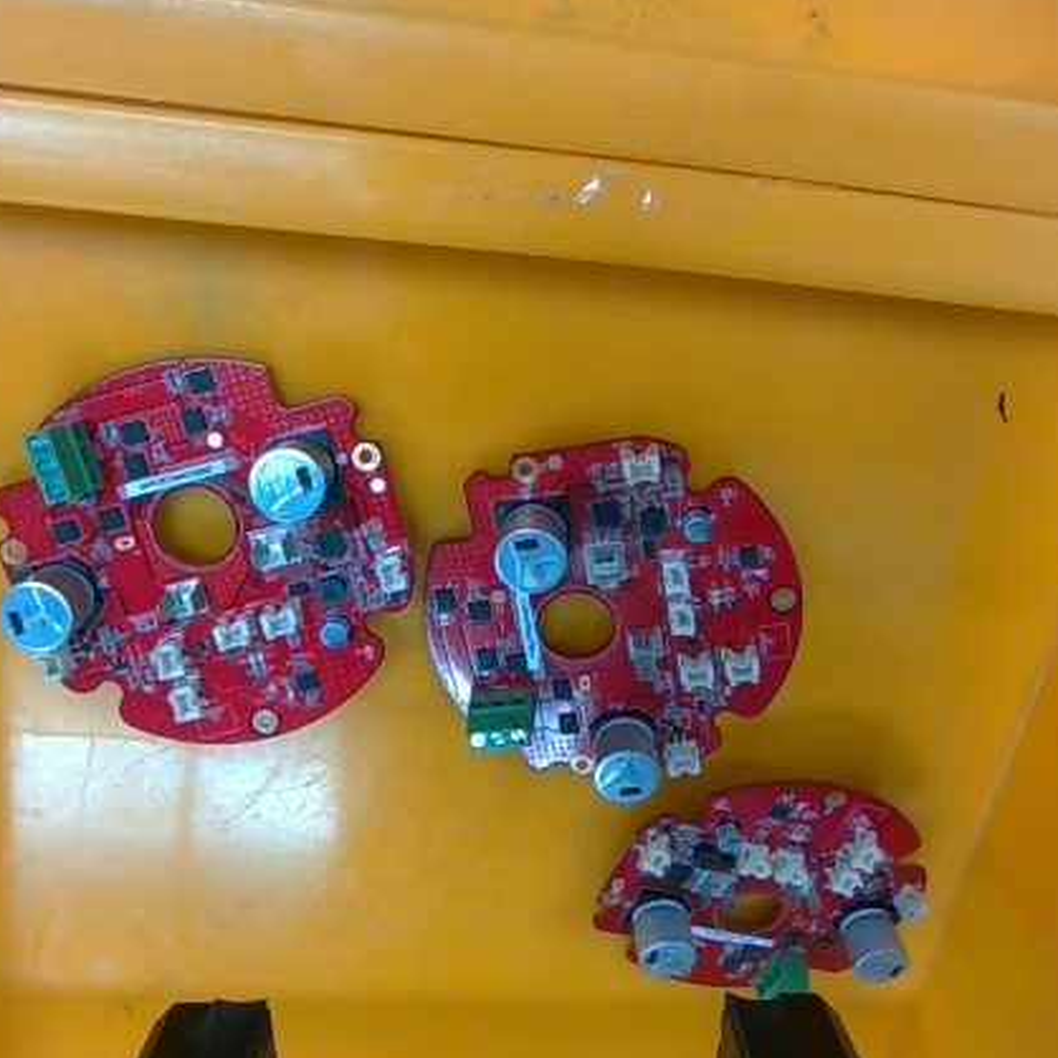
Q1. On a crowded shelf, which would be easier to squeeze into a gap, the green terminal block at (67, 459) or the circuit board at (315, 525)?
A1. The green terminal block.

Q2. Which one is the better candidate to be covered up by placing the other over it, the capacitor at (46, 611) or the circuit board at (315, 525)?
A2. The capacitor.

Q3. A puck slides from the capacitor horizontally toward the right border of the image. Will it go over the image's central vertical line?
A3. Yes.

